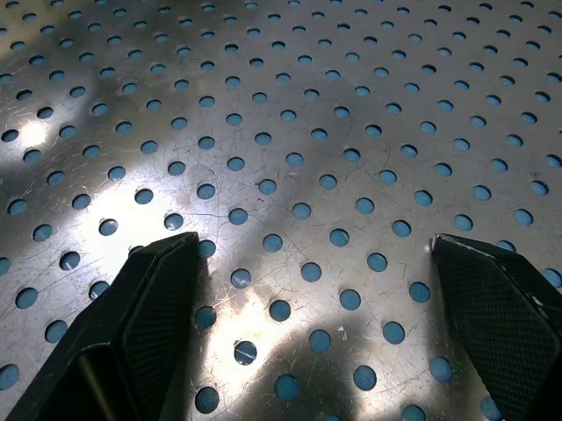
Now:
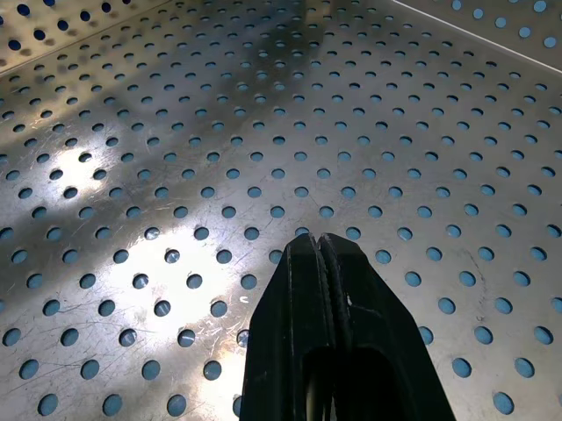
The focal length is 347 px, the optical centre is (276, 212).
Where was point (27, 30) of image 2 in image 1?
out of view
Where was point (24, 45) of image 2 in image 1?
out of view
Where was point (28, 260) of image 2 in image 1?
out of view
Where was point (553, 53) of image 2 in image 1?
out of view
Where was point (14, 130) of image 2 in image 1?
out of view
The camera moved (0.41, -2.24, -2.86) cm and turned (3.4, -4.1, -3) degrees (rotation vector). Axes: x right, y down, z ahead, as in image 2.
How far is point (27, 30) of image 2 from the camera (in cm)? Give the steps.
Match in image 1: out of view, so can't triangulate
Depth ≈ 20.9 cm
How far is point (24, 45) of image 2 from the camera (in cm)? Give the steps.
Match in image 1: out of view, so can't triangulate
Depth ≈ 21.2 cm
